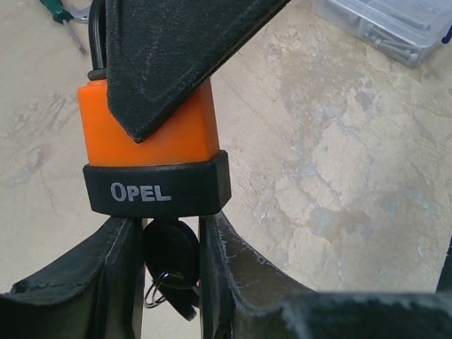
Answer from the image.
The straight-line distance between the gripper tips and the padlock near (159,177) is 1.8 inches.
